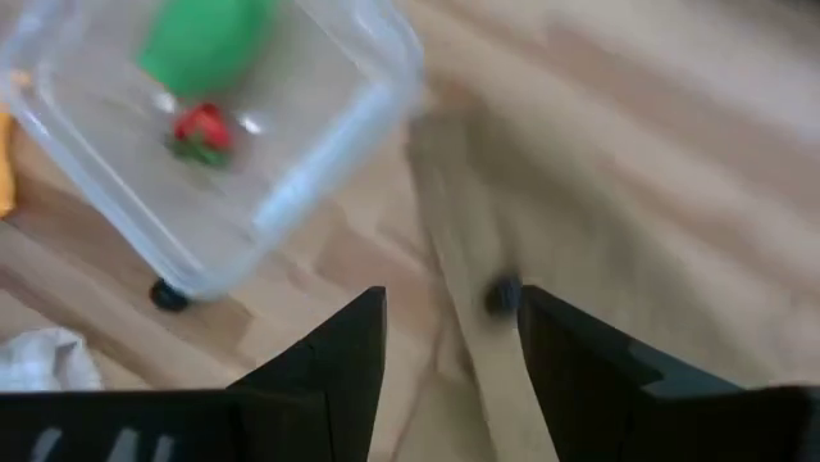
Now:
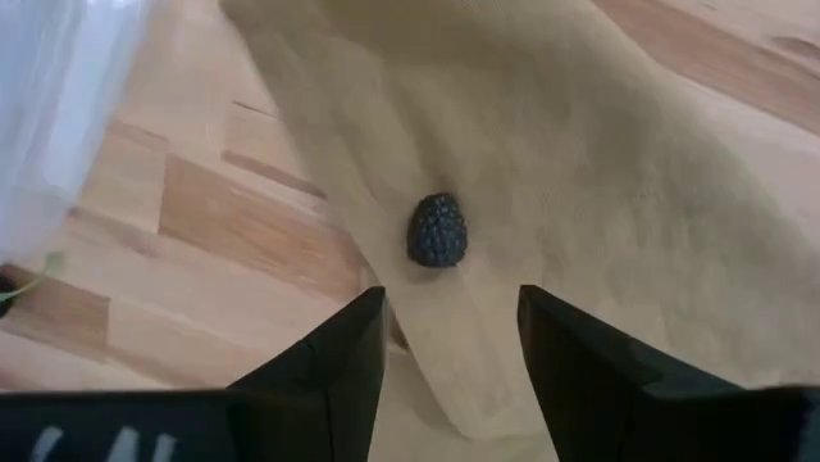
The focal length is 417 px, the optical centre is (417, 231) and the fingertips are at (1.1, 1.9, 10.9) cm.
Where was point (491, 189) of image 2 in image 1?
[543, 268]
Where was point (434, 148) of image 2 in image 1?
[511, 238]
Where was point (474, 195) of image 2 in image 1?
[532, 271]
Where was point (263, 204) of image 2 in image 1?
[391, 262]
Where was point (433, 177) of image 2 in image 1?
[507, 256]
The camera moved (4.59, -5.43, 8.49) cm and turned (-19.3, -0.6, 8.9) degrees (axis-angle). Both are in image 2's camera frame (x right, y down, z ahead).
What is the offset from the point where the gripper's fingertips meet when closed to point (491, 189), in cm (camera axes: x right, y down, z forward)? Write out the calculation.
Same point in image 1: (543, 268)
Lens distortion: small
Without the rotation = (543, 268) rotated by (19.3, 0.6, -8.9) degrees = (546, 104)
Shift in y = 104 − 189 = -85 px
Pixels from centre = 104 − 231 = -127 px
Depth = (focal length × move down − pixels from centre × move ahead) ÷ shift = (417 × (-5.43) − (-127) × 8.49) ÷ (-85) = (-2264.31 − (-1078.23)) ÷ (-85) = -1186.08 ÷ (-85) = 14.0 cm
Right of the camera = (x − centre x) × depth ÷ focal length = (491 − 417) × 14.0 ÷ 417 = 2.5 cm
Down from the camera = (y − centre y) × depth ÷ focal length = (189 − 231) × 14.0 ÷ 417 = -1.4 cm
Offset = (right, down, depth) − fingertips = (2.5, -1.4, 14.0) − (1.1, 1.9, 10.9) = (1.4, -3.3, 3.1) cm
If I closed now, would that point be between the fingertips? no
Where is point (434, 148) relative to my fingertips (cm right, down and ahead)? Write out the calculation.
Same point in image 1: (511, 238)
Lens distortion: small
Without the rotation = (511, 238) rotated by (19.3, 0.6, -8.9) degrees = (510, 77)
Shift in x = 510 − 434 = 76 px
Pixels from centre = 510 − 417 = 93 px
Depth = (focal length × move right − pixels from centre × move ahead) ÷ shift = (417 × 4.59 − 93 × 8.49) ÷ 76 = (1914.03 − 789.57) ÷ 76 = 1124.46 ÷ 76 = 14.8 cm
Right of the camera = (x − centre x) × depth ÷ focal length = (434 − 417) × 14.8 ÷ 417 = 0.6 cm
Down from the camera = (y − centre y) × depth ÷ focal length = (148 − 231) × 14.8 ÷ 417 = -2.9 cm
Offset = (right, down, depth) − fingertips = (0.6, -2.9, 14.8) − (1.1, 1.9, 10.9) = (-0.5, -4.8, 3.9) cm
If I closed now, would that point be between the fingertips? no
